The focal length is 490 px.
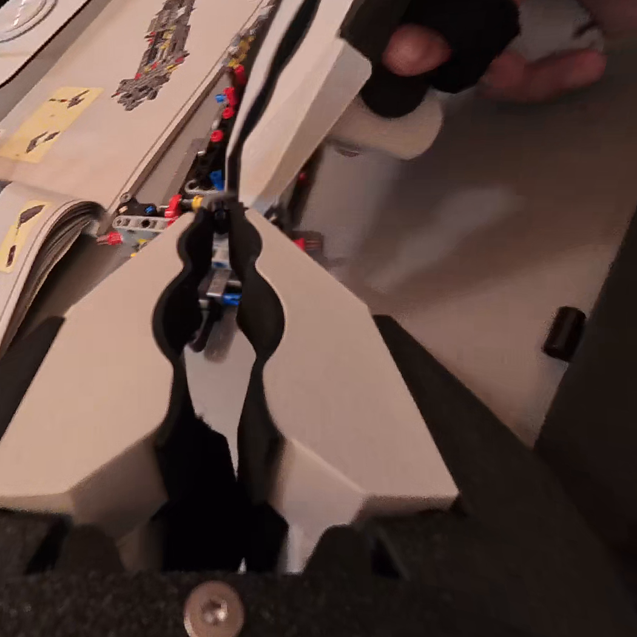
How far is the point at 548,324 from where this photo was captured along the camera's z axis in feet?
0.608

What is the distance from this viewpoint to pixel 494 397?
178 mm

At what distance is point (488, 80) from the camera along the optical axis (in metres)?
0.192

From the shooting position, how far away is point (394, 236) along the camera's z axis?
216 millimetres

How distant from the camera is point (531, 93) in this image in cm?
19.6

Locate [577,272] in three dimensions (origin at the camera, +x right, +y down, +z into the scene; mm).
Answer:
(87, -18, 192)

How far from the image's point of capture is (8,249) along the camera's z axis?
236 mm

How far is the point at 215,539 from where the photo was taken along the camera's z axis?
17.2cm

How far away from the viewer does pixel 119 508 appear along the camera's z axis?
0.212 feet

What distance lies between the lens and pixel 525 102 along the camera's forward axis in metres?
0.235

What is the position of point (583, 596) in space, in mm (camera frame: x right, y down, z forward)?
(28, 30, 65)
